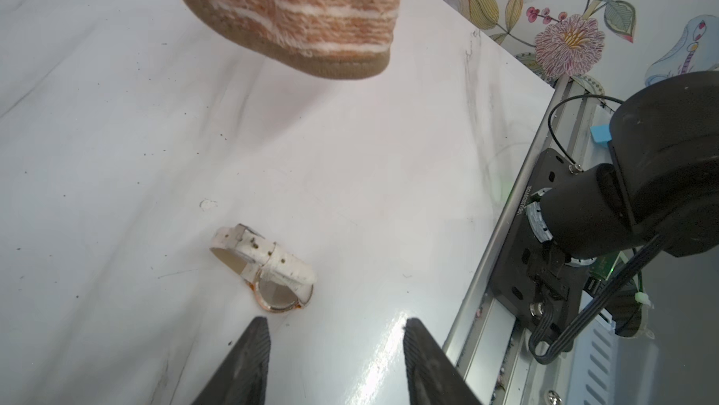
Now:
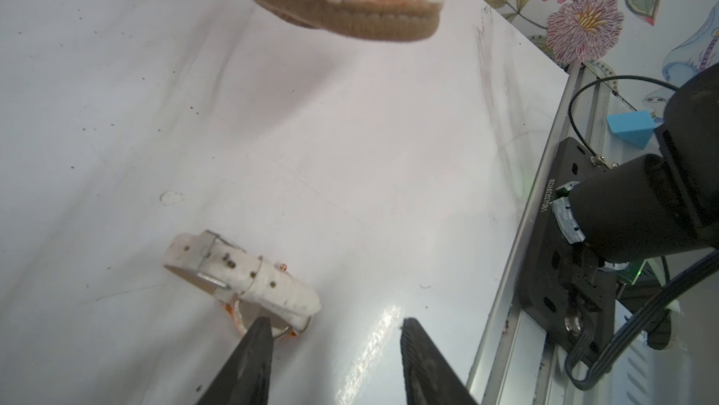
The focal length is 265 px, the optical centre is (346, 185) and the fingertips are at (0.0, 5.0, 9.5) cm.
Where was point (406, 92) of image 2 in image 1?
[396, 111]
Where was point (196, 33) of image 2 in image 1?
[224, 74]
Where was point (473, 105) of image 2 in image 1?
[458, 122]
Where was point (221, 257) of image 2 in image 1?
[249, 241]
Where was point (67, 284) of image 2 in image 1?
[139, 266]
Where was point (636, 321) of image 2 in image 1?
[591, 307]
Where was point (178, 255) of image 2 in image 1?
[221, 240]
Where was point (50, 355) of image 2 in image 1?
[130, 315]
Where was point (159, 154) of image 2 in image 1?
[198, 171]
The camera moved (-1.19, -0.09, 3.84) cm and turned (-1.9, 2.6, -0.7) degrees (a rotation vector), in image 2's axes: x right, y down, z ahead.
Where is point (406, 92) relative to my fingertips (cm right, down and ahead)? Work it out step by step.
Match in image 1: (396, 111)
Lens distortion: small
Corrected for the turn = (396, 111) rotated by (1.9, -2.6, 0.7) degrees = (385, 103)
Parallax in x = 385 - 406 = -21 px
Pixels from centre = 385 - 346 = 39 px
Depth = (focal length · move right - pixels from centre · move ahead) / parallax = (265 · (-1.19) - 39 · 3.84) / (-21) = (-315.35 - 149.76) / (-21) = -465.11 / (-21) = 22.1 cm
Right of the camera ≈ 5.0 cm
Down from the camera ≈ -7.3 cm
From the fingertips = (right, down, depth) - fingertips = (5.0, -7.3, 22.1) - (0.0, 5.0, 9.5) = (5.0, -12.3, 12.6) cm
Between the fingers? no
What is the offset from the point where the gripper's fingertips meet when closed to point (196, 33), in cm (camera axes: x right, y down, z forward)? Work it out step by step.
Match in image 1: (224, 74)
Lens distortion: small
Corrected for the turn = (224, 74) rotated by (1.9, -2.6, 0.7) degrees = (209, 59)
Parallax in y = 59 - 33 = 26 px
Pixels from centre = 59 - 185 = -126 px
Depth = (focal length · move down - pixels from centre · move ahead) / parallax = (265 · (-0.09) - (-126) · 3.84) / 26 = (-23.85 - (-483.84)) / 26 = 459.99 / 26 = 17.7 cm
Right of the camera ≈ -10.0 cm
Down from the camera ≈ -9.5 cm
From the fingertips = (right, down, depth) - fingertips = (-10.0, -9.5, 17.7) - (0.0, 5.0, 9.5) = (-10.0, -14.5, 8.2) cm
Between the fingers? no
